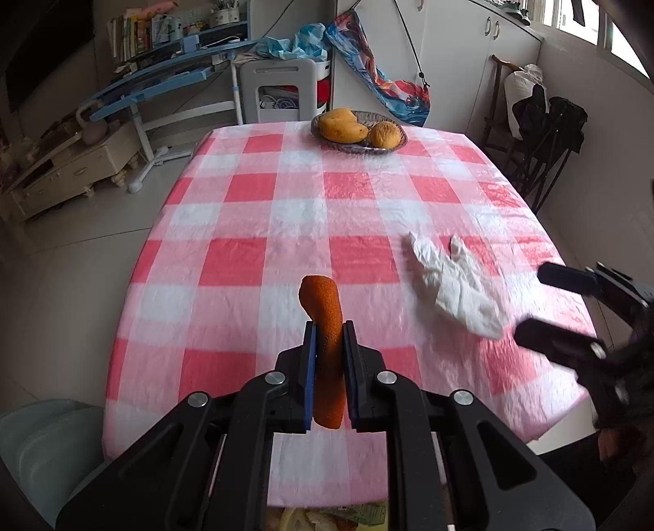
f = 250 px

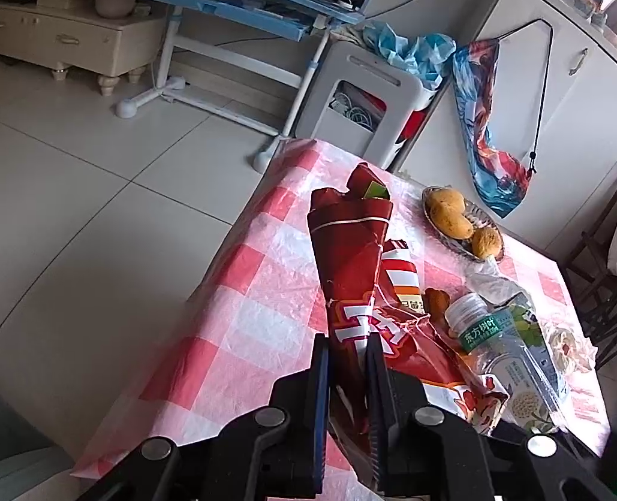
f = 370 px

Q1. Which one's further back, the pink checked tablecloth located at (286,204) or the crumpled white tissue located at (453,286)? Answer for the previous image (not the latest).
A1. the pink checked tablecloth

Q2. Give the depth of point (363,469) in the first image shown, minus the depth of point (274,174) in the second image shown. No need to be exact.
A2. -34 cm

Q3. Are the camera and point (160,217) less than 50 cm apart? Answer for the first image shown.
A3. yes

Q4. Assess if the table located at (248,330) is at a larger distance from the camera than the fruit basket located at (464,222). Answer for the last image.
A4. no

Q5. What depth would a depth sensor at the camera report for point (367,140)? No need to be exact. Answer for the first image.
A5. around 33 cm

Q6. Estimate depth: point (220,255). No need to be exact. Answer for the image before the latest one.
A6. around 21 cm

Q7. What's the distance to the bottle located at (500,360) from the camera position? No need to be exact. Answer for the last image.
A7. around 26 cm

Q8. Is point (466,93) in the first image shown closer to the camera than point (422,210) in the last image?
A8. no

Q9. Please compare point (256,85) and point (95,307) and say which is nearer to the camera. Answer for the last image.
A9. point (95,307)

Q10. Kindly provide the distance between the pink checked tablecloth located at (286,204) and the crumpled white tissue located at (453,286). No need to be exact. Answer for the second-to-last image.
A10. around 18 cm

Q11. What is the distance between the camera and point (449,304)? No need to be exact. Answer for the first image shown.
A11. around 18 cm

